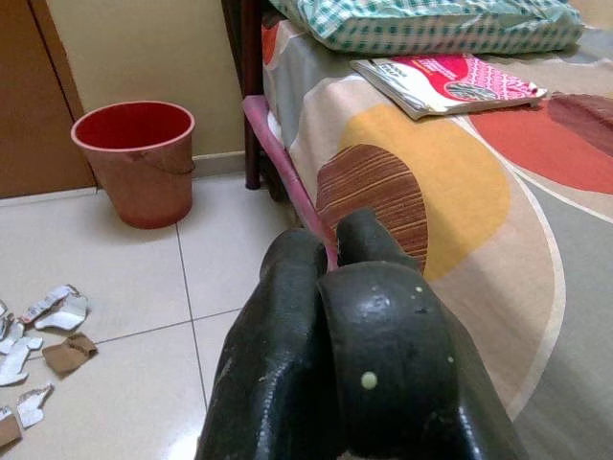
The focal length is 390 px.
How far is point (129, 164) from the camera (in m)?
0.963
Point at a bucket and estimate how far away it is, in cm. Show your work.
Location: (144, 162)
Edge pixels: (91, 164), (193, 164)
Apparent span = 193 − 91 = 102 px
True span ≈ 25.9 cm
Distance from the camera = focal length × true span / apparent span = 390 × 25.9 / 102 = 99.0 cm
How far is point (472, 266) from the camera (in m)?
0.399
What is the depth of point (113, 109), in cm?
107.4
